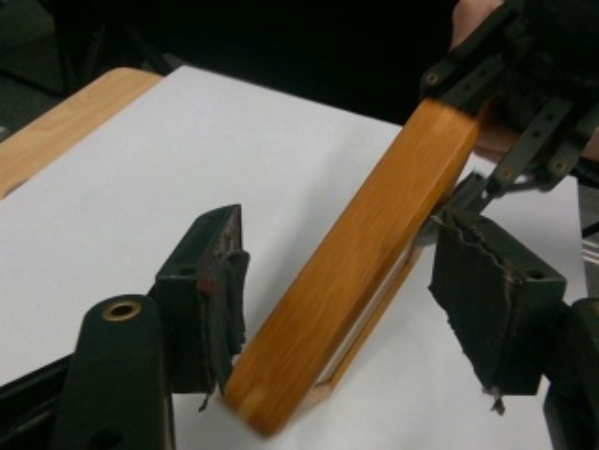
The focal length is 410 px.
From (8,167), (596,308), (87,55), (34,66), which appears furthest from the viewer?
(34,66)

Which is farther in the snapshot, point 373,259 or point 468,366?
point 468,366

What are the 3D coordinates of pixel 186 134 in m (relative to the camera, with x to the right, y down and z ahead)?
(-0.123, -0.099, 0.445)

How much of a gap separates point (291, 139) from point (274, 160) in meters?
0.041

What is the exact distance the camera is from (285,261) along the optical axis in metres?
0.339

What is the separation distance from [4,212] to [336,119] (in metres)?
0.348

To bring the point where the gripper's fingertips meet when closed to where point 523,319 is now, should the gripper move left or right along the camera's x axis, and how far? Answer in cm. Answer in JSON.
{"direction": "right", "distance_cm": 2.9}

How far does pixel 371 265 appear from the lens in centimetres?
15.7

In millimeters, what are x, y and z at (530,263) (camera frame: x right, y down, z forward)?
(43, 7, 75)

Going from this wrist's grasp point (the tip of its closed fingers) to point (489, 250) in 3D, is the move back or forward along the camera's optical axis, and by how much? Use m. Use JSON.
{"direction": "back", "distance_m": 0.032}

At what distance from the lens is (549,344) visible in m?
0.074

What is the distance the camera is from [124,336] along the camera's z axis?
0.062 meters

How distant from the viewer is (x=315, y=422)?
0.256 meters

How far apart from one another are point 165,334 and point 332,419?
223 mm

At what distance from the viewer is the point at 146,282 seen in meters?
0.315

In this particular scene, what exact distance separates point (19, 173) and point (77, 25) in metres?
1.130

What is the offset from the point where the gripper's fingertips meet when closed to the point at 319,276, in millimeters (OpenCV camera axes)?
(-3, 13, 46)

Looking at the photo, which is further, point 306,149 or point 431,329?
point 306,149

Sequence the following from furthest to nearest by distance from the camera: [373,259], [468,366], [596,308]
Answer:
[468,366] → [373,259] → [596,308]

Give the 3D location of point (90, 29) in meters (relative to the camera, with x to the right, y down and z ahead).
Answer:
(-0.666, -0.625, 1.294)

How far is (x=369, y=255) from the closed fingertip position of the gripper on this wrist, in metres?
0.049

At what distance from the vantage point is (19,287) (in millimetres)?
301

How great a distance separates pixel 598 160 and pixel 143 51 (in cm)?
144.7

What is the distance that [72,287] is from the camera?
30.5 cm

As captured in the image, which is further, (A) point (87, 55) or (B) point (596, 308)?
(A) point (87, 55)

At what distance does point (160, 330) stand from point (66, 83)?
168.7cm

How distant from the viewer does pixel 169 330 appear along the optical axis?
0.071 metres
